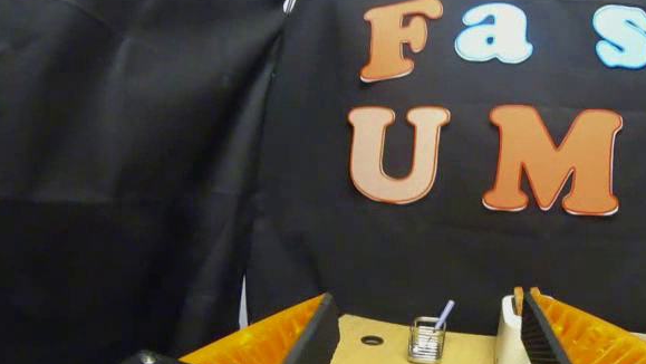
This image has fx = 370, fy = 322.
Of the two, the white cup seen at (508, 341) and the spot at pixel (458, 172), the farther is the spot at pixel (458, 172).
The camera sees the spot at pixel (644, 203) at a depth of 643 mm.
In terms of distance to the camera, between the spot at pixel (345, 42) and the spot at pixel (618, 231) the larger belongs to the spot at pixel (345, 42).
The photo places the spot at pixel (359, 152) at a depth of 1023 mm.
